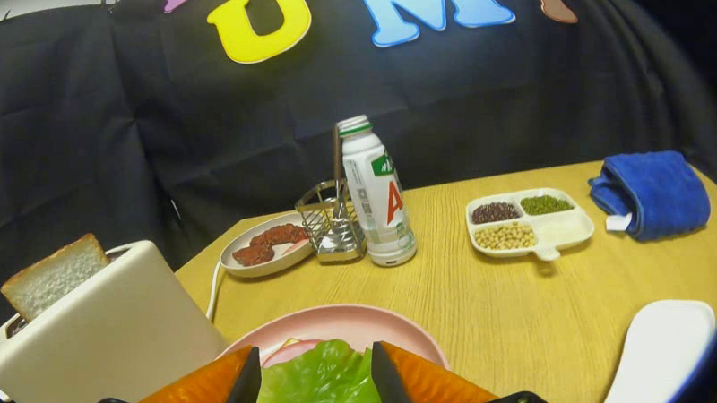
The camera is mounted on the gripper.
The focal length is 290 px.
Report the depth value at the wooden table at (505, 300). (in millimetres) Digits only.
234
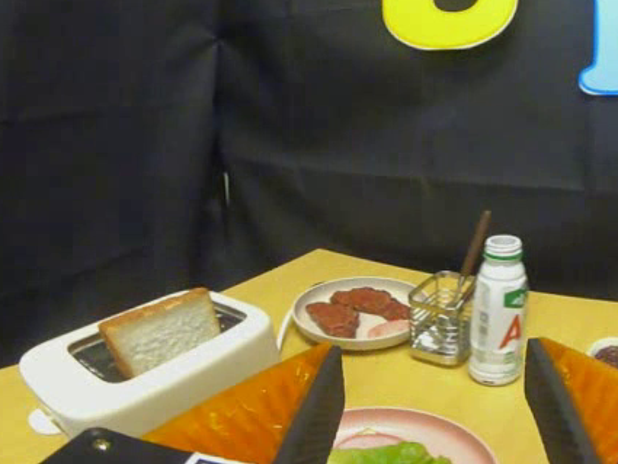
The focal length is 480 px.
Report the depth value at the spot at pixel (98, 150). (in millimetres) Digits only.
1022
